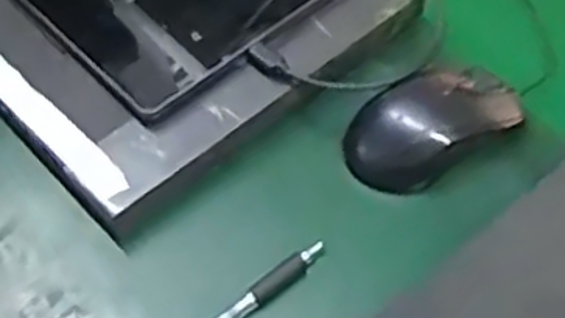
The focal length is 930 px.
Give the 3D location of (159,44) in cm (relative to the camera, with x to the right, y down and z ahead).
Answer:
(-8.3, -7.7, 62.0)

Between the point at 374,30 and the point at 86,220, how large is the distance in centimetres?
21.7

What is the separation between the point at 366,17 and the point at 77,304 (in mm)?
255

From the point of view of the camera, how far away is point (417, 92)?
1.824ft

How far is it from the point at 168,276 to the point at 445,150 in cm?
17.7

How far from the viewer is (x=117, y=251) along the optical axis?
21.04 inches

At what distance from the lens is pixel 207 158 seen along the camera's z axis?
0.55 m

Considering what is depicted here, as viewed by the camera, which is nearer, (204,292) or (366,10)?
(204,292)

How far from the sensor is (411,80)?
0.56 meters

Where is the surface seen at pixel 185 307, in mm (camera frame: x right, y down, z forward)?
(-53, 81, 508)

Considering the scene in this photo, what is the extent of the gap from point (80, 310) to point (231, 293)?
0.08m

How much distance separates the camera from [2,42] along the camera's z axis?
0.60 metres

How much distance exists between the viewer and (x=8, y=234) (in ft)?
1.79

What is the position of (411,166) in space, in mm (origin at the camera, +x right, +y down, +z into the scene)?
(76, 4, 556)

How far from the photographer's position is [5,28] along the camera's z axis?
1.967 feet

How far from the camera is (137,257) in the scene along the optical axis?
0.53 metres

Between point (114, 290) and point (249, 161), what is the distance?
113 mm

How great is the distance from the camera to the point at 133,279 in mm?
524

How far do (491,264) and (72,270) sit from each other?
0.23 metres
